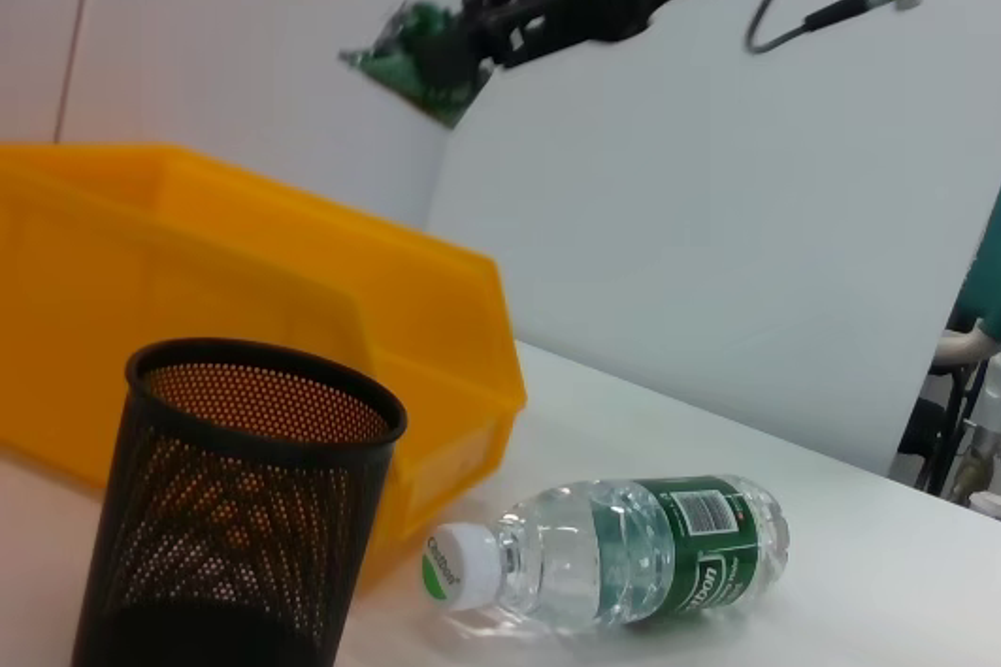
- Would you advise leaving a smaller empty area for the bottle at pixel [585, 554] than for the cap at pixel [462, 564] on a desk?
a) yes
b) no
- b
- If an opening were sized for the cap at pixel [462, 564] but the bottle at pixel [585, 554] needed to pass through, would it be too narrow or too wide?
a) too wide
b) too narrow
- b
